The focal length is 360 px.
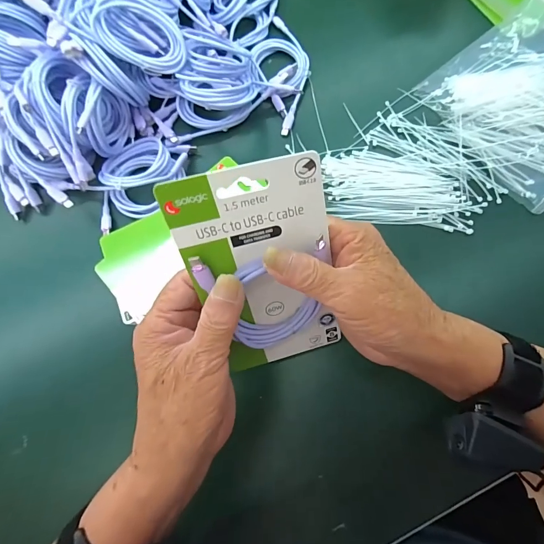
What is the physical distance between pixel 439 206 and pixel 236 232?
0.773 ft

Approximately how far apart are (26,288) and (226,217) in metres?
0.490

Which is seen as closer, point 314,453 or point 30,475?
point 314,453

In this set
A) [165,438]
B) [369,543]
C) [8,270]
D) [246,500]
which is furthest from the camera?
[8,270]

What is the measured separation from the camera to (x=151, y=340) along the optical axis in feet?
0.801

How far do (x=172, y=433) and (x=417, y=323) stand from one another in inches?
6.41

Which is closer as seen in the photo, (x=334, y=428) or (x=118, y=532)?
(x=118, y=532)

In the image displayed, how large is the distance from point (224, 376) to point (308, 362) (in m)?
0.165

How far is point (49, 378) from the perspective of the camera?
61.4 cm

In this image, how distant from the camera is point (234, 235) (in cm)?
23.6

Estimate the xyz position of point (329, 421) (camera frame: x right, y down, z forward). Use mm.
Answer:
(62, 151, 369)

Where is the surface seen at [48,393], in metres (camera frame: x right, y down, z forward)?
(-0.340, 0.185, 0.613)

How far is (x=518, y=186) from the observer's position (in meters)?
0.342

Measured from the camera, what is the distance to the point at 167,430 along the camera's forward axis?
22.5cm

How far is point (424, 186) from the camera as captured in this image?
363 millimetres

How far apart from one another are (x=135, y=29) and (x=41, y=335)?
0.468 m

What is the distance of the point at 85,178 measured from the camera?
39.6 centimetres

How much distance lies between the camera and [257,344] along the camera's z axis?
278 millimetres

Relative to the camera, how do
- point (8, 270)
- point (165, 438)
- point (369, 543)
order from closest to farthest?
point (165, 438) → point (369, 543) → point (8, 270)

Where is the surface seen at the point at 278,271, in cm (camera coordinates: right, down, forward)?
(0.5, -0.1, 22.8)

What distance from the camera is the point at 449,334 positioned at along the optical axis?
224 mm

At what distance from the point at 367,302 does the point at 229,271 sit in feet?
0.316

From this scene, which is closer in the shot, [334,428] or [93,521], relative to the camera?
[93,521]
